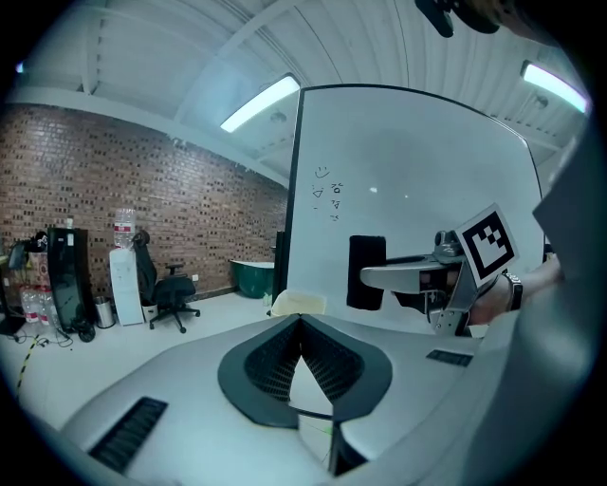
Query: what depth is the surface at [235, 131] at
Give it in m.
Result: Maybe 2.026 m.
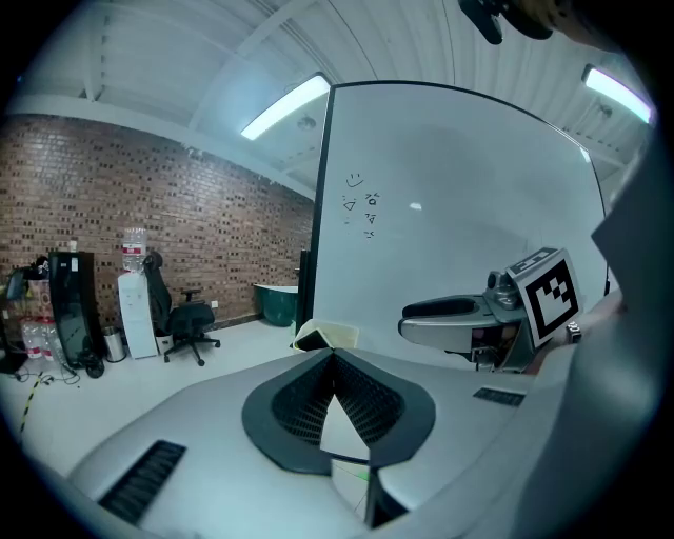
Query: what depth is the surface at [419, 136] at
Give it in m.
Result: Maybe 0.307 m.
